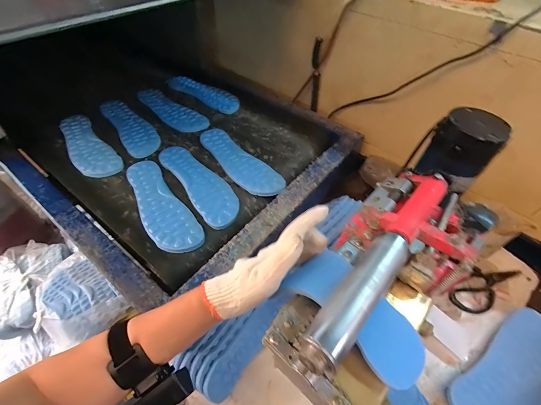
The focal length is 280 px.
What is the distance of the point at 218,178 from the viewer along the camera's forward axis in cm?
56.9

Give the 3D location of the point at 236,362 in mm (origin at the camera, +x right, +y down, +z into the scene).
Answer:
(-51, 245, 427)

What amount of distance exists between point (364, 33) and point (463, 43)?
0.590 ft

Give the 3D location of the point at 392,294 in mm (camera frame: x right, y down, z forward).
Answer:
(144, 108, 330)

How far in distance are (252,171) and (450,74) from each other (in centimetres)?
41.7

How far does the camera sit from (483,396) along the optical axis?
0.42 meters

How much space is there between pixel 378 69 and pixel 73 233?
0.67 meters

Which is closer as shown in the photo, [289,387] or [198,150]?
[289,387]

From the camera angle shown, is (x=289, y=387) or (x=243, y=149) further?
(x=243, y=149)

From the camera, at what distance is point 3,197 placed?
38.10 inches

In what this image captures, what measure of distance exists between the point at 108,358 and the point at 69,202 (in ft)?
1.11

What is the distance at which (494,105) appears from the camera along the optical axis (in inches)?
20.13

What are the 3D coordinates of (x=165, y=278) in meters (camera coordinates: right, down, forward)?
(-0.169, 0.121, 0.448)

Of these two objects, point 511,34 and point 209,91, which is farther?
point 209,91

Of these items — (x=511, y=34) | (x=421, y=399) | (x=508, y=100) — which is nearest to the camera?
(x=421, y=399)

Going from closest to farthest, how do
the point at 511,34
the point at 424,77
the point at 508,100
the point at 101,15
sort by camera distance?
1. the point at 101,15
2. the point at 511,34
3. the point at 508,100
4. the point at 424,77

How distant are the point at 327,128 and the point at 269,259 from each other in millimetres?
497

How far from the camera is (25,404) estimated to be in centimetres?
25.5

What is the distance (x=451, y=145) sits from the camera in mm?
415

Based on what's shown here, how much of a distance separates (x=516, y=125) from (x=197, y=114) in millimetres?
666

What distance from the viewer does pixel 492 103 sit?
512mm

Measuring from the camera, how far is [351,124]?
690 millimetres

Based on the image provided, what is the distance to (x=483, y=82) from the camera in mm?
502
